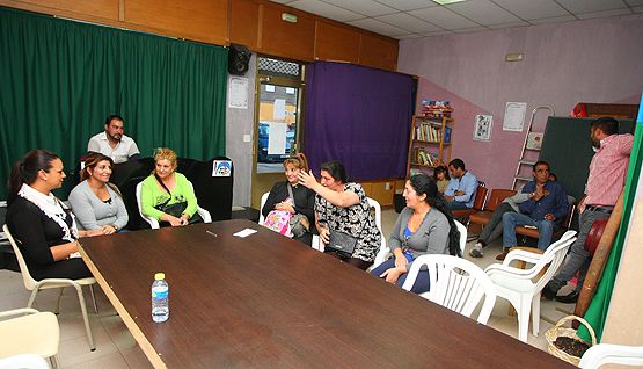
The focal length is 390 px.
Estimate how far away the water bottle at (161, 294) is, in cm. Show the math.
Opposite edges: (159, 272), (160, 323)
True span ≈ 18.7 cm
Apparent span = √((160 - 159)² + (323 - 272)²) = 51 px
Depth = focal length × true span / apparent span = 390 × 18.7 / 51 = 143.0 cm
